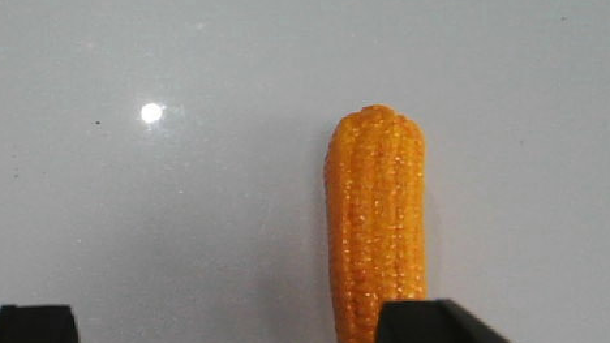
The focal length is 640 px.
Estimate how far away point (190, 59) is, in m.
0.382
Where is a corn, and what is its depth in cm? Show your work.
Position in the image: (374, 166)
Edge pixels: (328, 254), (423, 253)
Apparent size = sqrt((423 - 328)**2 + (254 - 253)**2) = 95 px
Real size ~ 4.1 cm
Depth = focal length * real size / apparent size = 640 * 4.1 / 95 = 27.6 cm
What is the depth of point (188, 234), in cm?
33.6
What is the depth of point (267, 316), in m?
0.314
